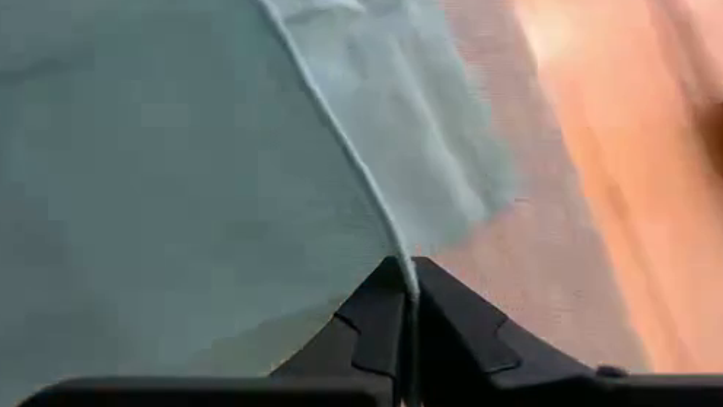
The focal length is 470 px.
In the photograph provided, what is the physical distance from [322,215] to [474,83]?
98 mm

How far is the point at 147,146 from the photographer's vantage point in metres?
0.153

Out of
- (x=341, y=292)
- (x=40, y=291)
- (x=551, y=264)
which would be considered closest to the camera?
(x=40, y=291)

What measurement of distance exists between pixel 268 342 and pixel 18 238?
8.0cm

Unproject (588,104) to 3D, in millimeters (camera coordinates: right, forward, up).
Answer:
(119, 244, 52)

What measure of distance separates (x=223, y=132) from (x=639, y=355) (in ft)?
0.728

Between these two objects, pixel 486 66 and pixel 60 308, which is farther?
pixel 486 66

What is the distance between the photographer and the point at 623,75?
260 millimetres

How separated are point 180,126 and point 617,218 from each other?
0.212 metres

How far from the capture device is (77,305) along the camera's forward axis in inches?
5.52

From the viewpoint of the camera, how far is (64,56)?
14.7cm

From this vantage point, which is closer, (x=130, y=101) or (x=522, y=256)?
(x=130, y=101)

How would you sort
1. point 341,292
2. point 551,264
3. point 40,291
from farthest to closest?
point 551,264 → point 341,292 → point 40,291

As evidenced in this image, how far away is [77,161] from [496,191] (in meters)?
0.160

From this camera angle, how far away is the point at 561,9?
24.7cm

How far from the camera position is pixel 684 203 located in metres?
0.265

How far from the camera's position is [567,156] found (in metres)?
0.232

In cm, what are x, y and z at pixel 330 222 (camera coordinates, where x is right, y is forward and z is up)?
(-1.1, 17.4, -0.7)

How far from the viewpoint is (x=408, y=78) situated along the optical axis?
0.200 meters

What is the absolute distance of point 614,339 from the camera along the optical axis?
0.226m

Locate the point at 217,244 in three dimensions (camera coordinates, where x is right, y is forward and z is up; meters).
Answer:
(-0.047, 0.158, -0.014)
